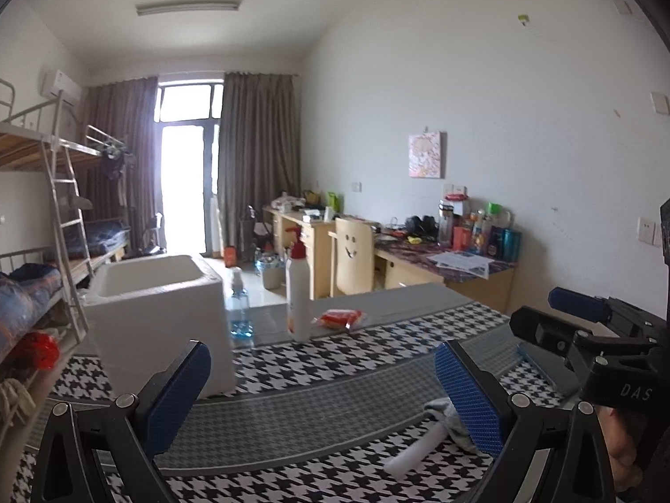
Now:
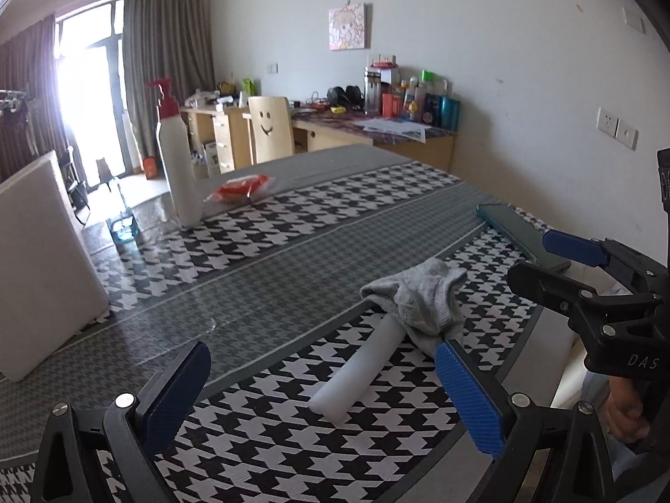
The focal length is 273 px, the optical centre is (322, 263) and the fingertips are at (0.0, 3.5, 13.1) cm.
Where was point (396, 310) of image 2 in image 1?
[444, 419]
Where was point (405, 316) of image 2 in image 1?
[449, 423]
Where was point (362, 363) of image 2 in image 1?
[418, 448]
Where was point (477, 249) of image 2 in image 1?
[509, 380]
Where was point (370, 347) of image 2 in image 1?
[424, 439]
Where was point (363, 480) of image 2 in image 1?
out of view
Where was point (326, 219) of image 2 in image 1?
[404, 353]
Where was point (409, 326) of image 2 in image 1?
[451, 429]
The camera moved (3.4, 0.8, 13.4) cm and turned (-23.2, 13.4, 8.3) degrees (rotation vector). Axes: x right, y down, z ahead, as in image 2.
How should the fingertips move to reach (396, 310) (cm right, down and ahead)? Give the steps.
Match in image 1: (444, 419)
Lens distortion: too large to triangulate
Depth by eye ≈ 20.1 cm
Right of the camera ≈ 5.7 cm
Down from the camera ≈ 3.6 cm
From the fingertips = (right, down, depth) - fingertips = (5.7, 3.6, 20.1) - (0.0, 3.5, 13.1) = (5.7, 0.1, 7.0) cm
Would closing now pinch that exact spot? no
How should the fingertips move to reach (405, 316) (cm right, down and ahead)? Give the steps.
Match in image 1: (449, 423)
Lens distortion: too large to triangulate
Depth by eye ≈ 18.8 cm
Right of the camera ≈ 6.0 cm
Down from the camera ≈ 3.8 cm
From the fingertips = (right, down, depth) - fingertips = (6.0, 3.8, 18.8) - (0.0, 3.5, 13.1) = (6.0, 0.3, 5.7) cm
Would closing now pinch that exact spot? no
